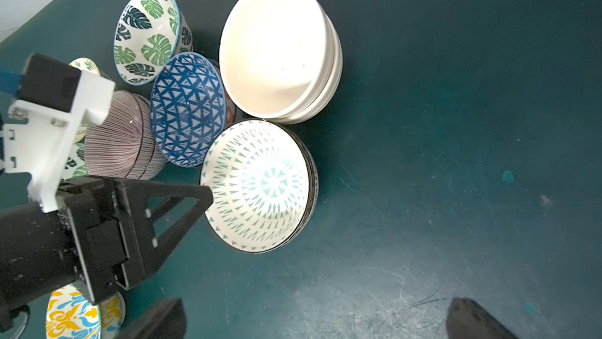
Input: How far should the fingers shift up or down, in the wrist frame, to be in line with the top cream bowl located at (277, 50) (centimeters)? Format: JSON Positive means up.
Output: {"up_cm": 5.0}
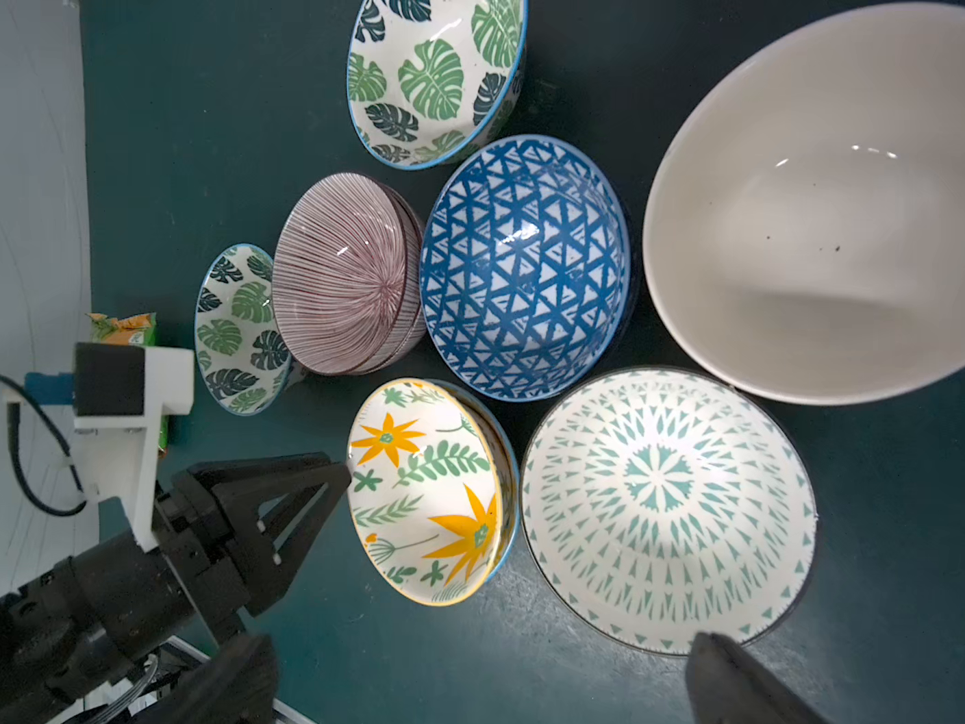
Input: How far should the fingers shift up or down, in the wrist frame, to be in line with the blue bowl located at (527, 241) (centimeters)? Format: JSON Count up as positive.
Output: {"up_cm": 4.7}
